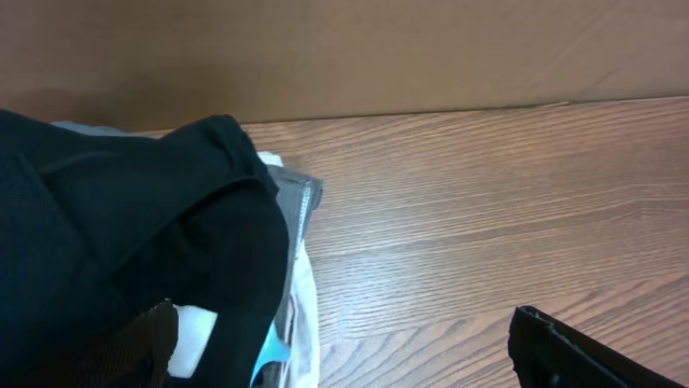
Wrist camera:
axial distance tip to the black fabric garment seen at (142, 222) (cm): 6.6
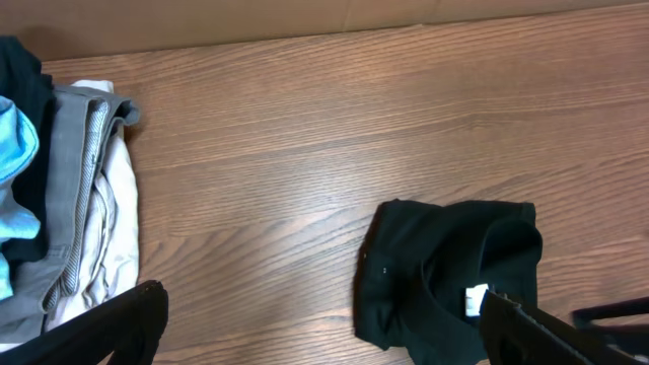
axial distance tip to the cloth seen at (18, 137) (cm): 18.7
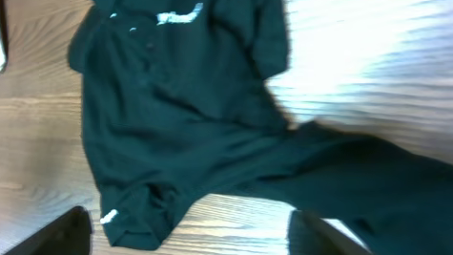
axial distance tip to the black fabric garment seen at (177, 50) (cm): 25.0
